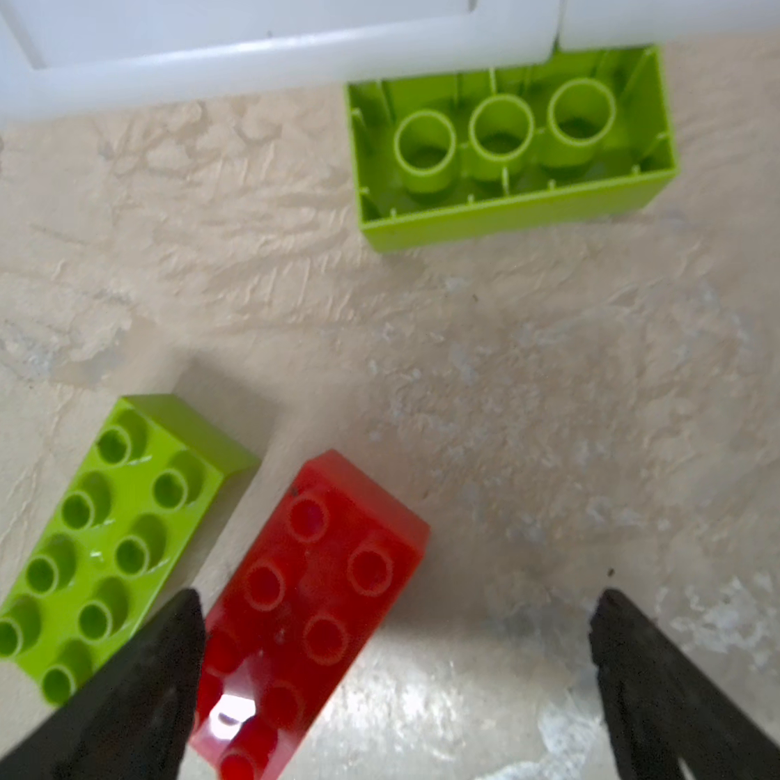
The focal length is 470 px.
Is the fingertip distance to the green lego at (489, 151) shorter than 20cm?
A. No
B. Yes

B

Could you work out the full three-part move from my fingertips to the red lego at (331, 560)? Report lengths in cm.

Left by 1.3cm, then up by 0.9cm, then forward by 0.8cm

